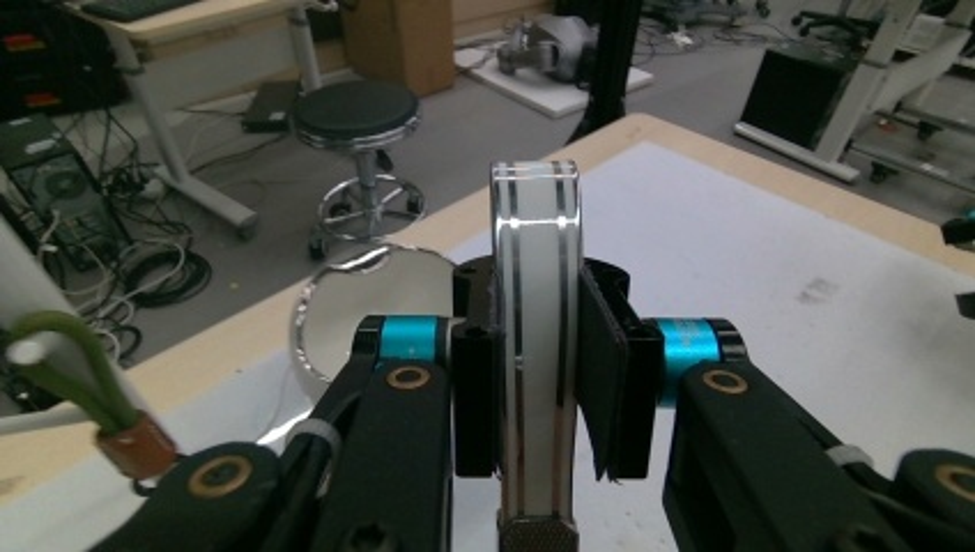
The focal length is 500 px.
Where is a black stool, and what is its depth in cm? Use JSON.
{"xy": [352, 116], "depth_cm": 119.0}
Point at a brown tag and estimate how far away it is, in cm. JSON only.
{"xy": [141, 447], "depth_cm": 22.4}
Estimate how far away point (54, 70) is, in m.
2.05
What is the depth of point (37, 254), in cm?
123.6
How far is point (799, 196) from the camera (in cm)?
62.6
